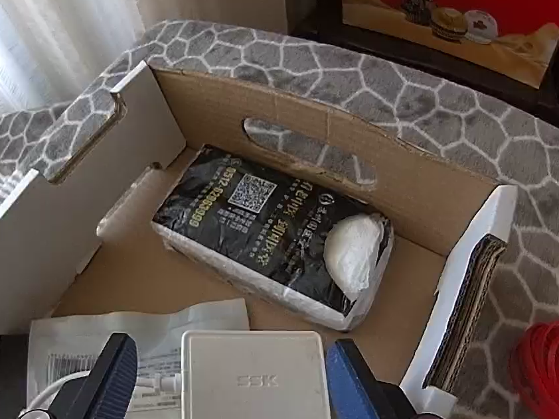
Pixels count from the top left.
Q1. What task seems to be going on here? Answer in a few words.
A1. Moving items into or out of a box

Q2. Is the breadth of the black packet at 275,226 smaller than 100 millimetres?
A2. yes

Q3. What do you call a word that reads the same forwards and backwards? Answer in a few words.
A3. A palindrome

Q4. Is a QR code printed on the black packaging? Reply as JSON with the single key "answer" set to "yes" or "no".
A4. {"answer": "yes"}

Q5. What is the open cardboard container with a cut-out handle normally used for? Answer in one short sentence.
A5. It is normally used for holding and carrying things.

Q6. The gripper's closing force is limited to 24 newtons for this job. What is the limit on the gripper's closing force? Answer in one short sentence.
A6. The closing force is limited to 24 newtons.

